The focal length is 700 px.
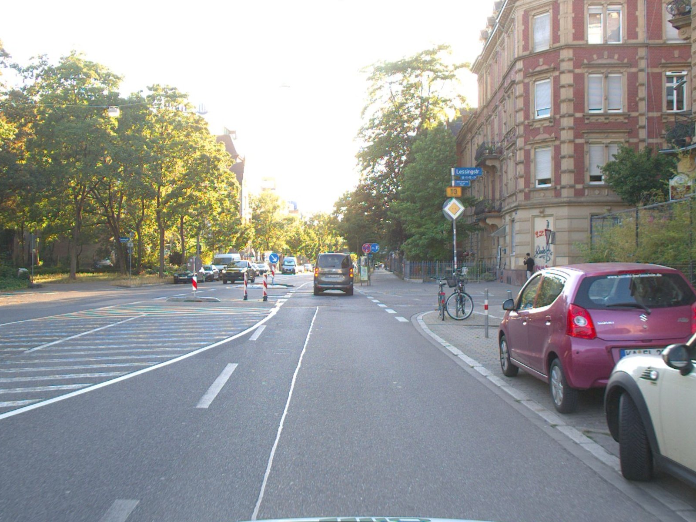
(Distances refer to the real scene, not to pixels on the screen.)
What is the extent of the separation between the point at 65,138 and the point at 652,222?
3671 centimetres

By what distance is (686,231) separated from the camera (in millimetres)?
14463

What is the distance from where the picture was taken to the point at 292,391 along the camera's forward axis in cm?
824

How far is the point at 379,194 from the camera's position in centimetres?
5756

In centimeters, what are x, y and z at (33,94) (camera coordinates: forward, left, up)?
(4656, 2100, 1062)

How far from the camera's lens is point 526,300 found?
9182mm

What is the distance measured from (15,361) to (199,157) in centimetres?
4184

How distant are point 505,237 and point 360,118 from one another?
64.5 ft

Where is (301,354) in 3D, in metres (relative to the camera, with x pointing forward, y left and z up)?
(11.41, 0.75, -1.45)

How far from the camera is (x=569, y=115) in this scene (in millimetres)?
37120

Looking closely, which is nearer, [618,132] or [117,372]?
[117,372]

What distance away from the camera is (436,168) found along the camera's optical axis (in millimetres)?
49795

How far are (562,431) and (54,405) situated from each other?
16.4 ft

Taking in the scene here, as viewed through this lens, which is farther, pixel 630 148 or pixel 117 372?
pixel 630 148

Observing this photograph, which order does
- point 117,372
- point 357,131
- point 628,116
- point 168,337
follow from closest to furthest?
point 117,372 → point 168,337 → point 628,116 → point 357,131

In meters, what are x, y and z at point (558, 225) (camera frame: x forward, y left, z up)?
(37.62, -11.25, 1.83)

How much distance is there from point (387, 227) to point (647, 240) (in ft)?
147

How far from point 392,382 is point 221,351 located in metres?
3.72

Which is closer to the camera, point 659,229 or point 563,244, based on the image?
point 659,229

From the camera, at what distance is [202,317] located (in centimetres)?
1857

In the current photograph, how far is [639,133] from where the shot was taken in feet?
121

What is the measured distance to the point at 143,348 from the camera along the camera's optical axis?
1169cm

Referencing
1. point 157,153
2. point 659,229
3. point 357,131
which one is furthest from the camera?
point 357,131
